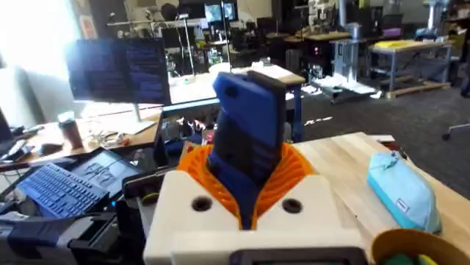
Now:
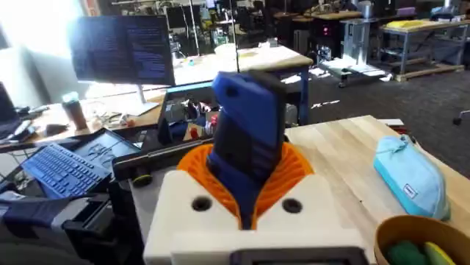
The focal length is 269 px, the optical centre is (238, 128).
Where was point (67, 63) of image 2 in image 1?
[64, 83]
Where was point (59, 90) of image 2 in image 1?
[54, 110]
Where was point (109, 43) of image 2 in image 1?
[106, 64]
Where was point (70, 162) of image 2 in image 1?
[68, 181]
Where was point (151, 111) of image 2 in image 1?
[147, 129]
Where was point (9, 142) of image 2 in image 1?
[3, 162]
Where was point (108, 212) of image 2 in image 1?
[113, 230]
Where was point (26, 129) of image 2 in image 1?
[20, 149]
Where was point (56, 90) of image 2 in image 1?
[52, 110]
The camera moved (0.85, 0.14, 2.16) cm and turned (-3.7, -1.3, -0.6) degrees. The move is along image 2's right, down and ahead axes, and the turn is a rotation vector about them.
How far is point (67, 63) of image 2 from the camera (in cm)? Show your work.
Match in image 1: (64, 83)
Lens distortion: small
With the camera's turn undone = (64, 83) rotated by (3.7, 1.3, 0.6) degrees = (71, 64)
Disparity in x = 71 − 67 = 4 px, too small to triangulate
Depth by eye ≈ 257.0 cm
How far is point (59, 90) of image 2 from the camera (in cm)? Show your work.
Match in image 1: (54, 110)
Lens distortion: small
With the camera's turn undone = (54, 110) rotated by (3.7, 1.3, 0.6) degrees = (62, 91)
Disparity in x = 62 − 59 = 3 px, too small to triangulate
Depth by eye ≈ 268.3 cm
